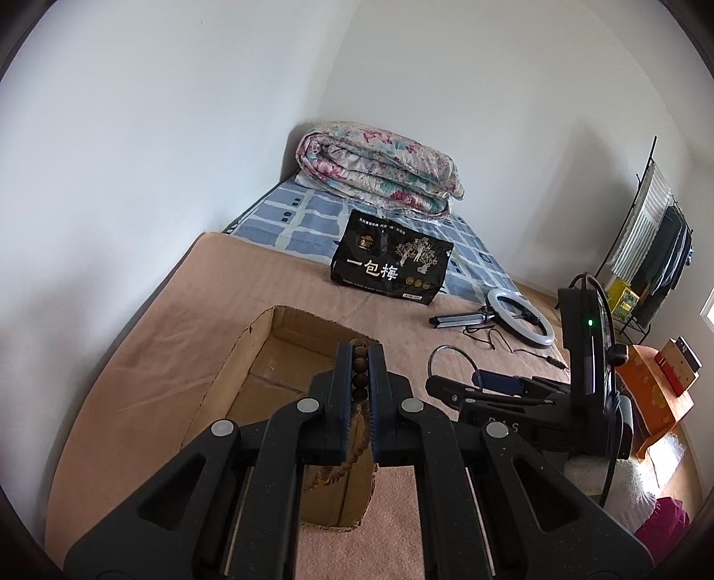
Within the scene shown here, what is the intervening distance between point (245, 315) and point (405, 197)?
36.36 inches

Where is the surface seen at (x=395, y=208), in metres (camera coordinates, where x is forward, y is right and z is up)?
(1.172, 0.163, 0.319)

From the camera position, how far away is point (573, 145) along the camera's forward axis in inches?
51.80

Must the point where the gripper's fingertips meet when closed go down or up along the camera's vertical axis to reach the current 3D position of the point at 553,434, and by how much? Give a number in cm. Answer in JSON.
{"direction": "down", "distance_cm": 5.4}

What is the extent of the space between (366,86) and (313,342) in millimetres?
1466

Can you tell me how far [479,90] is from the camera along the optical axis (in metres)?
1.224

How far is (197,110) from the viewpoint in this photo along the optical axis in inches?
13.07

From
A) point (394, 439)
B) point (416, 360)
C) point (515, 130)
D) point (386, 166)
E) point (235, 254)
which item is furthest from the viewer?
point (515, 130)

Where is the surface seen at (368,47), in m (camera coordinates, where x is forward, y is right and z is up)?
(1.121, 0.061, 1.302)

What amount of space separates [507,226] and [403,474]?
1.838 meters

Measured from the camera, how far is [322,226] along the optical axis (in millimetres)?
818

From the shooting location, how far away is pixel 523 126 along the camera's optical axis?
1312mm

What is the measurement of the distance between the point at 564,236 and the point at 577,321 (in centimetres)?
219.1

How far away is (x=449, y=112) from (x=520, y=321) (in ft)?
4.177

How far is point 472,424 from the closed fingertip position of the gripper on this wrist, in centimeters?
9.2

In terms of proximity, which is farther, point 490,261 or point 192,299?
point 490,261

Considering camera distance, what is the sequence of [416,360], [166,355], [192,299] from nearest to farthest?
[166,355] → [192,299] → [416,360]

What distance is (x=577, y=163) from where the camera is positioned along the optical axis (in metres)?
1.383

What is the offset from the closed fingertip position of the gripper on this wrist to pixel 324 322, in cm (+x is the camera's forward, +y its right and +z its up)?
(24.4, -4.6, -2.2)

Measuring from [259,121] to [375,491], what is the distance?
0.813 metres

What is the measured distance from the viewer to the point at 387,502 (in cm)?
23.7

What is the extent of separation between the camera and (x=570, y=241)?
1712mm

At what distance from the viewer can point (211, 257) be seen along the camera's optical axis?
0.482m

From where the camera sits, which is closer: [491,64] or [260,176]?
[260,176]

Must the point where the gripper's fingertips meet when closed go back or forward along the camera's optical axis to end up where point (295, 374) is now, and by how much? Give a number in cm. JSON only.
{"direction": "forward", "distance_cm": 21.8}

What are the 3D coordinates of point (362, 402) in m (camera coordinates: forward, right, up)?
(0.107, 0.002, -0.051)

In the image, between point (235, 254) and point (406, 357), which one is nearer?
point (406, 357)
